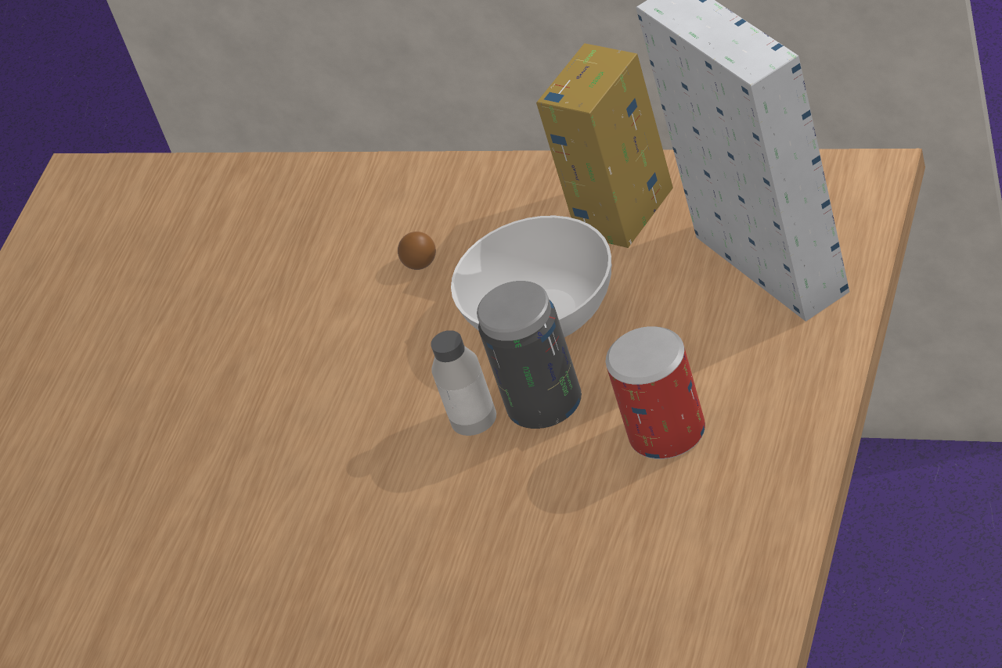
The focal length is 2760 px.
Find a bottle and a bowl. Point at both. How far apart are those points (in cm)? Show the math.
Bottle: at (461, 385), depth ≈ 262.8 cm
Bowl: at (539, 260), depth ≈ 280.3 cm
Offset in the image plane ≈ 14.6 cm
Depth offset = 280.3 - 262.8 = 17.5 cm
Distance = √(offset in the image plane² + depth offset²) = √(14.6² + 17.5²) = 22.8 cm
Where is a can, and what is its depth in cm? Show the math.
Pixel: (655, 392)
Edge pixels: (637, 328), (673, 456)
Size in the image = √((673 - 637)² + (456 - 328)²) = 133 px
Physical size ≈ 12.6 cm
Depth = focal length × physical size / size in the image = 2760 × 12.6 / 133 = 261.5 cm
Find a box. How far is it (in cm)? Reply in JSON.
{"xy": [746, 149], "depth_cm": 256.4}
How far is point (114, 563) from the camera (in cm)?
266.7
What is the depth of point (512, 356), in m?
2.58
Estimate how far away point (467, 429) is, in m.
2.67
